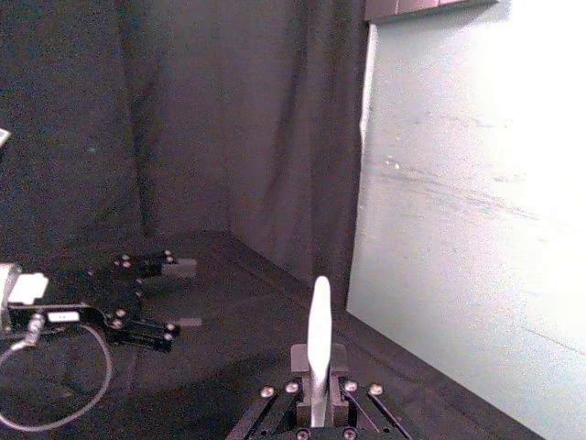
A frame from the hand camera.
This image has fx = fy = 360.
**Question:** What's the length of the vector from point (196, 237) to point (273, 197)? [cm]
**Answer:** Approximately 20.1 centimetres

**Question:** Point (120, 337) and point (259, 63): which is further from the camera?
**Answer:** Point (259, 63)

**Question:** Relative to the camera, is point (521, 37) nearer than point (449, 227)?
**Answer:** Yes

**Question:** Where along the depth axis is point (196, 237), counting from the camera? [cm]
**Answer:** Approximately 79.4 centimetres

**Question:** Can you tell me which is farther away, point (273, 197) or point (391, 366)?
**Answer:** Point (273, 197)

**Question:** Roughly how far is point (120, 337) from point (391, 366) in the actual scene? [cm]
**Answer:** Approximately 29.6 centimetres

